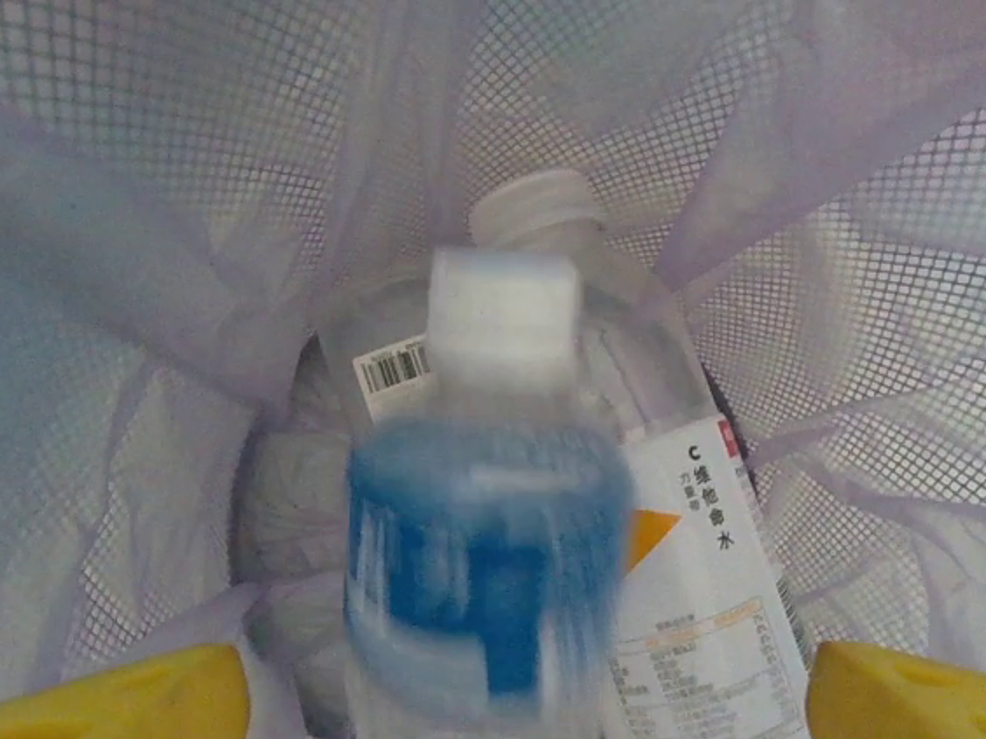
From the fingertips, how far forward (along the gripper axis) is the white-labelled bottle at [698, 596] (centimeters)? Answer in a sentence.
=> The along-axis distance from the fingertips to the white-labelled bottle at [698, 596] works out to 6.5 centimeters.
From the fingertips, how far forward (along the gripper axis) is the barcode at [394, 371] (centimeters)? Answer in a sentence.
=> The along-axis distance from the fingertips to the barcode at [394, 371] works out to 14.8 centimeters.
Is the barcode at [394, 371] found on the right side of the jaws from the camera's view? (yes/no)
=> No.
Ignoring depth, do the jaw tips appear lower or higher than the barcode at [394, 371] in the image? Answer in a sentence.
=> In the image, the jaw tips appear lower than the barcode at [394, 371].
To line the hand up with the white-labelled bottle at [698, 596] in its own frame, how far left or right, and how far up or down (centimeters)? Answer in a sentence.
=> Aligning the claw with the white-labelled bottle at [698, 596] in the gripper's own frame takes 4.3 centimeters right and 4.0 centimeters down.
